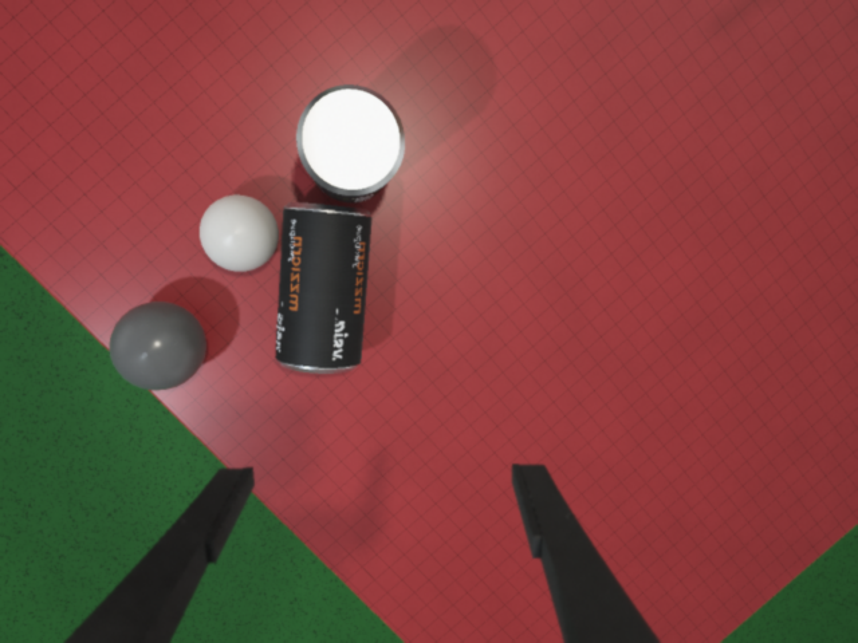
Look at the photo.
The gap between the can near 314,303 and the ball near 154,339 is 5.2 cm.
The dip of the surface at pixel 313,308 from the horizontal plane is 9°.
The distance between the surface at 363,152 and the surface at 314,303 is 11.9 cm.
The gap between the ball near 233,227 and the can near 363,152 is 4.0 cm.
